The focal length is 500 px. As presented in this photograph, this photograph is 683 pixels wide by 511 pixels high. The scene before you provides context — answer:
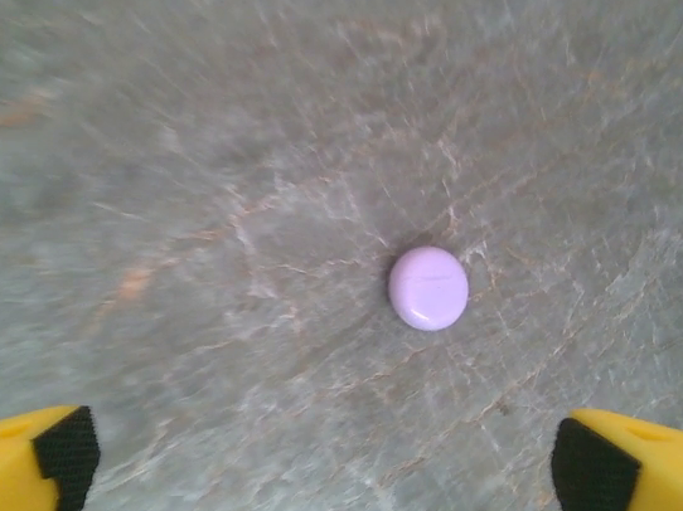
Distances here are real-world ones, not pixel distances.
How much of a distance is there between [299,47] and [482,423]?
258 millimetres

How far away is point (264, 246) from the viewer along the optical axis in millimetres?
273

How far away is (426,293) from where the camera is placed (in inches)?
11.19

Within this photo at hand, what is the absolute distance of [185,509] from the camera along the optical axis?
9.59 inches

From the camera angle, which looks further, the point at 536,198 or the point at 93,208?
the point at 536,198

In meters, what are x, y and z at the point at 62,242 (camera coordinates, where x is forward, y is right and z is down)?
(0.235, -0.136, -0.006)

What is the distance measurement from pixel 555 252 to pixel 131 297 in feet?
0.910

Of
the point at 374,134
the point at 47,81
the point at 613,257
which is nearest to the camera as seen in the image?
the point at 47,81

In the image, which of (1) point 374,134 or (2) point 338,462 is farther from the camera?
(1) point 374,134

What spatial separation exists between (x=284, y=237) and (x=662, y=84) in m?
0.354

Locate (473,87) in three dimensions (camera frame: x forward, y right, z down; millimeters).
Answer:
(341, 90, -115)

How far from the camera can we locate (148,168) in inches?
10.01

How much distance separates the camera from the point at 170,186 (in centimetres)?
25.8

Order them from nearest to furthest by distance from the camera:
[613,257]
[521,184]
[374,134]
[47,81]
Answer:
[47,81] → [374,134] → [521,184] → [613,257]

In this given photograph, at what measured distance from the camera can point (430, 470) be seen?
29.7 cm

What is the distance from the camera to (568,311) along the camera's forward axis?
351mm

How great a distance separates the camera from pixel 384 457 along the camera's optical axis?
287 mm

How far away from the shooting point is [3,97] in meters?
0.232

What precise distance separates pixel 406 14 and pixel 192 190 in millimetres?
188

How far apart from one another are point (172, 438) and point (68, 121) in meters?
0.168

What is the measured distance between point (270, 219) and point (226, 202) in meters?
0.026

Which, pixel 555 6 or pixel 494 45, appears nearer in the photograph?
pixel 494 45

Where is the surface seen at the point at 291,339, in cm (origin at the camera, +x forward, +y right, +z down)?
(27.4, -2.8, 4.6)
